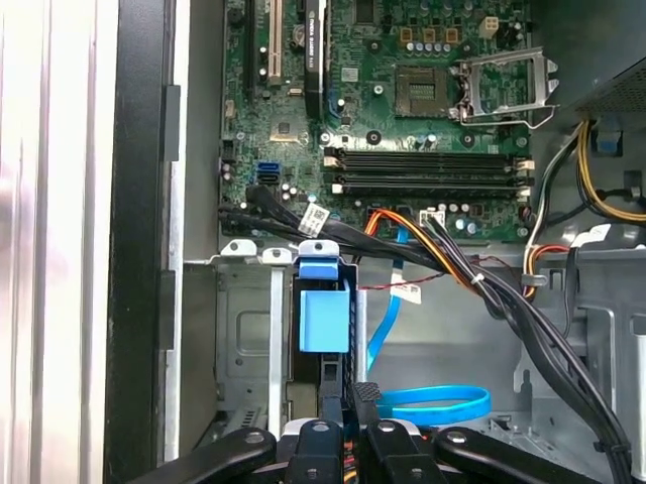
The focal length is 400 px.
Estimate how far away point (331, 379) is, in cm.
17.6
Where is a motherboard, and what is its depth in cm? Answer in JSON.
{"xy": [348, 116], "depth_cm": 31.8}
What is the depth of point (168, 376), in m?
0.16
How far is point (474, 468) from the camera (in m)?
0.10
